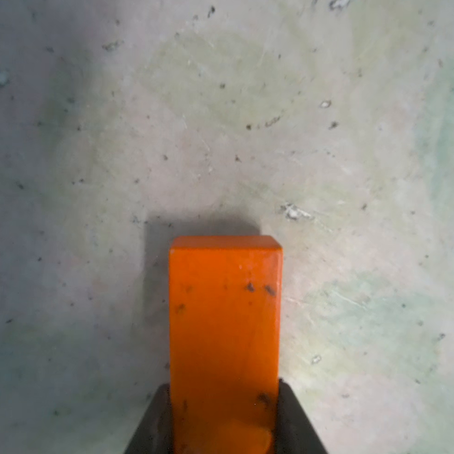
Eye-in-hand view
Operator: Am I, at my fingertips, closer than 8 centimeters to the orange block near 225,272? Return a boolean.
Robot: true
